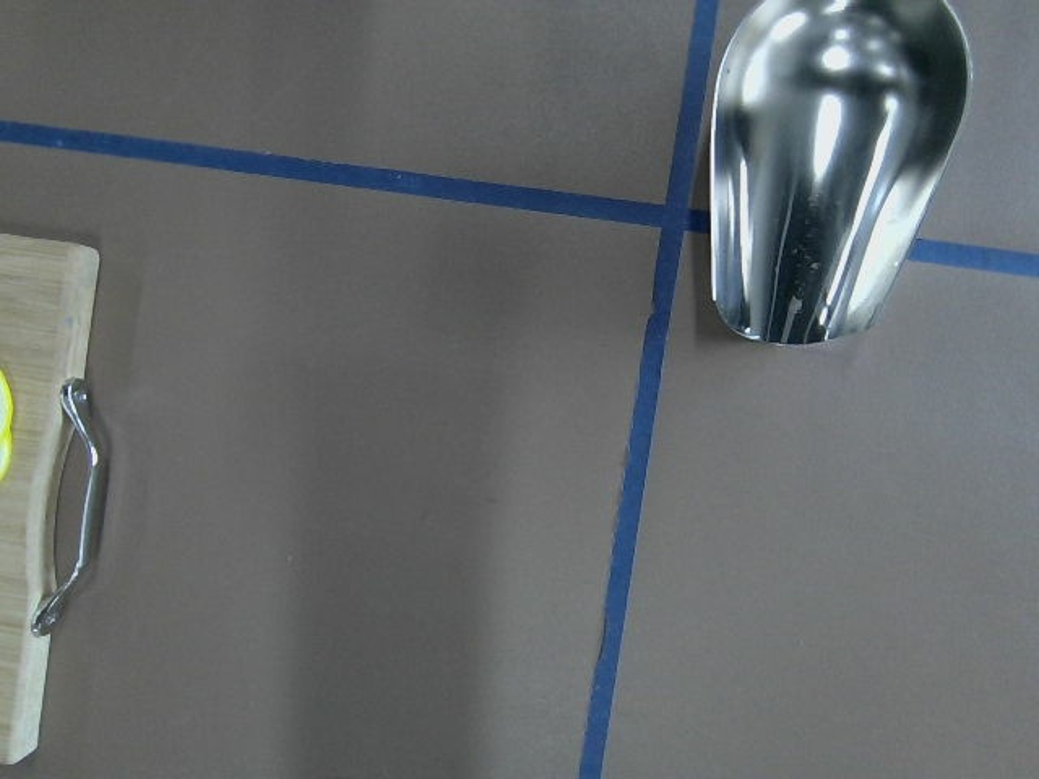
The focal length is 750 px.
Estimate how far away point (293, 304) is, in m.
0.34
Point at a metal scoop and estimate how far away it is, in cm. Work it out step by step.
Pixel: (841, 93)
Endpoints: (711, 172), (940, 172)
Apparent size = 940 − 711 = 229 px
Real size ≈ 8.9 cm
Distance from the camera = focal length × real size ÷ apparent size = 750 × 8.9 ÷ 229 = 29.1 cm
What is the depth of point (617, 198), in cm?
33.5
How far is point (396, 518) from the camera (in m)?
0.34
